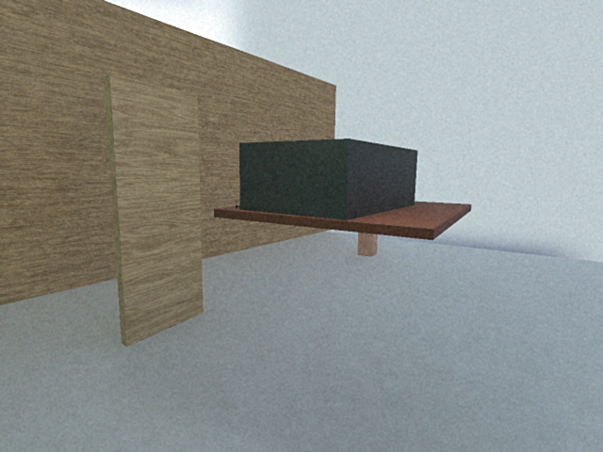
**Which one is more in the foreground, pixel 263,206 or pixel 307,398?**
pixel 263,206

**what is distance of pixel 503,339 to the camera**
about 2.35 m

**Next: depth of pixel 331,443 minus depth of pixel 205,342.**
about -0.82 m

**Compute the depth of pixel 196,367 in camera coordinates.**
about 1.96 m

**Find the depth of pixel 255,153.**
about 1.15 m

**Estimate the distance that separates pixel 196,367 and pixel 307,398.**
about 0.65 m

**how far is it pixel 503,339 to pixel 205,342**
about 1.90 m

